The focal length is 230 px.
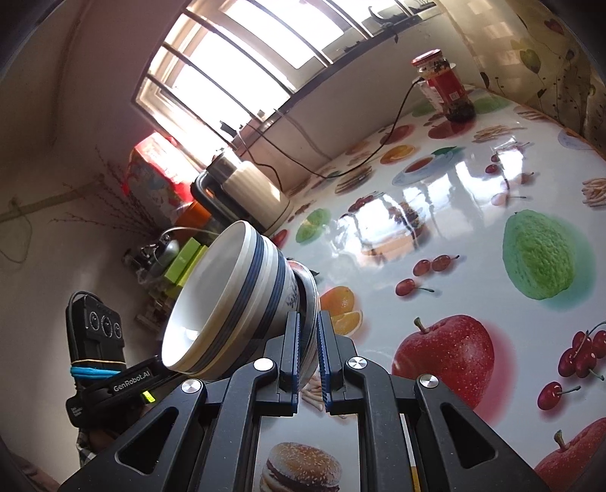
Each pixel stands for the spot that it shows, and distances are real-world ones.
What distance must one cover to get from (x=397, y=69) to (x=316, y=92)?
0.228 m

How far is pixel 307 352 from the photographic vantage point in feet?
0.412

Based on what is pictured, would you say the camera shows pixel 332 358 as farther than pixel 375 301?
No

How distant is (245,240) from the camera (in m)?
0.121

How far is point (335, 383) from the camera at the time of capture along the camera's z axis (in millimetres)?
72

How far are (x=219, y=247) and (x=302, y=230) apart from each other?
0.287 meters

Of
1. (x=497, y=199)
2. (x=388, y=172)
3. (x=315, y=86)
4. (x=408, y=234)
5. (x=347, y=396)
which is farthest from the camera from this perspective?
(x=315, y=86)

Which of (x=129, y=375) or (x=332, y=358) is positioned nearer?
(x=332, y=358)

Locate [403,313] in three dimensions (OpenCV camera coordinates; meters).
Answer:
(0.089, 0.050, 0.188)

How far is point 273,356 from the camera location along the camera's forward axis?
0.086m

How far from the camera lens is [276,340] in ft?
0.312

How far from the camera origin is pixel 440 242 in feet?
0.666

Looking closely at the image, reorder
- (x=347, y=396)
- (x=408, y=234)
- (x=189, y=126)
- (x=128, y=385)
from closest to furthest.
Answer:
(x=347, y=396) < (x=128, y=385) < (x=408, y=234) < (x=189, y=126)

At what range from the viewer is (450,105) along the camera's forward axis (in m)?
0.277

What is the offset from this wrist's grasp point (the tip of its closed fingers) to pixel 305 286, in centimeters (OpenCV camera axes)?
(0.1, -1.8, 1.2)

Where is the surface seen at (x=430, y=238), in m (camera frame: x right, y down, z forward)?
(0.132, -0.019, 0.216)

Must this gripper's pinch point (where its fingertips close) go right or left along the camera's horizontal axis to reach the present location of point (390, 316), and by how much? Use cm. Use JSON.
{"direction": "right", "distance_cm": 7.9}

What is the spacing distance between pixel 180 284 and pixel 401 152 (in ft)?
2.042

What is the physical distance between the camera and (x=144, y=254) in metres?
0.635

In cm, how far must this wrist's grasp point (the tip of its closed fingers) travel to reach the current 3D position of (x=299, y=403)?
13.1

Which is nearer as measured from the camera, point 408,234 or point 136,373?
point 136,373

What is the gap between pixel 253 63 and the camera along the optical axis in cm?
48.3

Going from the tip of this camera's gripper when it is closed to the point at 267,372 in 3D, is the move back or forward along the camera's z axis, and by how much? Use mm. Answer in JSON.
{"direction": "back", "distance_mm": 55}

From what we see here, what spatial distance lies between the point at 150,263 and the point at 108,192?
61.8cm

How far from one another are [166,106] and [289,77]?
0.533 metres

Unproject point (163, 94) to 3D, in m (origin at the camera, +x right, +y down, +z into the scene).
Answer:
(-0.562, -0.656, 0.640)

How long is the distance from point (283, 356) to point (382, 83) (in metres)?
0.638
